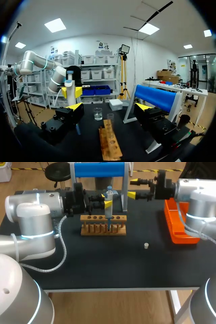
**In this picture, how far from the camera is the white box near 115,103? (in m) Answer in JSON.**
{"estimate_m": 0.61}

**What's the spatial distance between point 92,108 and the white box near 115,103? (in m) Answer in JSON.**
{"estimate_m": 0.25}

**Guess how far point 100,48 is from the lens. (in m) Answer in JSON.**
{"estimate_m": 2.37}

**Tell me if point 85,74 is farther away than point 159,37. Answer in JSON.**
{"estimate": false}

**Distance between point 100,48 and point 158,45 please
(in m) Answer in JSON.**
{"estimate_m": 3.15}

**Find the depth of point 56,34. (in m) Answer in JSON.**
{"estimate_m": 1.67}

